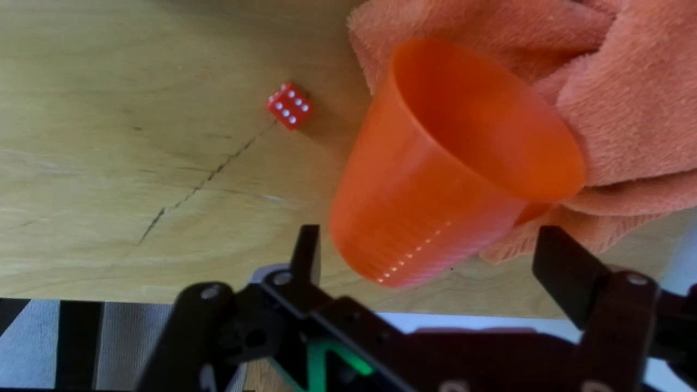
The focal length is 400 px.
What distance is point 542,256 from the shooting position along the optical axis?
0.153 metres

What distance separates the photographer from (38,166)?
0.170 m

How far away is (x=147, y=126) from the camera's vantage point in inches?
6.84

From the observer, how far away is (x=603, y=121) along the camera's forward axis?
0.470 feet

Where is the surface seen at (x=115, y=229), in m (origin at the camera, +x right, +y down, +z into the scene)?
(-0.111, 0.015, 0.187)

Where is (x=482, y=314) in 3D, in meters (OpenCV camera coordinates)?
(0.086, 0.077, 0.262)

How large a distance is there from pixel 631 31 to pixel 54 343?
1.270 m

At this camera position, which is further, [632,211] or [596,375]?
[632,211]

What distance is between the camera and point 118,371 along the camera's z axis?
1140 mm

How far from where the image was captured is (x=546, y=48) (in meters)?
0.158

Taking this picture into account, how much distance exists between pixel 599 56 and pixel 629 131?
0.094ft

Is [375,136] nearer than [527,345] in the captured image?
No

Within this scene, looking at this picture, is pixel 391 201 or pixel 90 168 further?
pixel 90 168

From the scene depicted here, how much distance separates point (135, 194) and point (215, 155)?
0.133 feet

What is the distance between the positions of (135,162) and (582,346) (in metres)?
0.179

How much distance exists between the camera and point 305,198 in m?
0.203

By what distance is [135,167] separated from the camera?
0.587 feet
